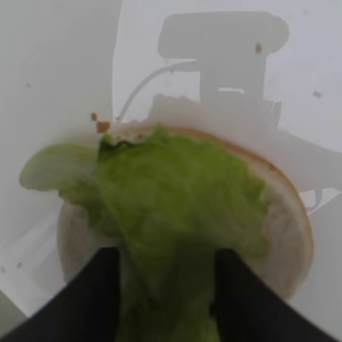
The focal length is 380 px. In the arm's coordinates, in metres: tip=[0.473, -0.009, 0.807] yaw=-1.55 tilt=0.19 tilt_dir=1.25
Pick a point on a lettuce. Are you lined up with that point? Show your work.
Lettuce: pixel (175, 200)
Going straight down, the gripper lands at: (167, 278)
Gap right in the image ~ 0.003 m
Gap up in the image ~ 0.027 m
Image right, in the arm's axes = (cos(yaw), sin(yaw)) = (cos(-1.55), sin(-1.55)) = (0.021, -1.000)
Image up, in the arm's axes = (-sin(yaw), cos(yaw)) = (1.000, 0.021)
Move = gap right * image right + gap up * image up = 0.003 * (0.021, -1.000) + 0.027 * (1.000, 0.021) = (0.027, -0.002) m
Goal = tip + move = (0.473, -0.009) + (0.027, -0.002) = (0.500, -0.011) m
Distance to move = sqrt(0.027**2 + (-0.002)**2) = 0.027 m
Lined up (within 0.02 m)? 0.027 >= 0.02, so no
